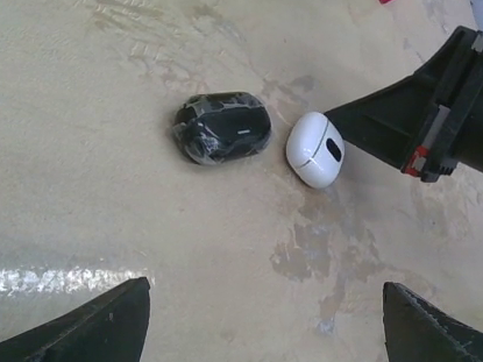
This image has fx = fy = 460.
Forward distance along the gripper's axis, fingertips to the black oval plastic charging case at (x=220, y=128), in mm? 117 mm
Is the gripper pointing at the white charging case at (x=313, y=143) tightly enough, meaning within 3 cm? no
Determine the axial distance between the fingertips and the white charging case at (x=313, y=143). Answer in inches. 6.2 in
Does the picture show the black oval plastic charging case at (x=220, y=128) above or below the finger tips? above
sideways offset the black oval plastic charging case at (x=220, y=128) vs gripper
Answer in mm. 28 mm to the left
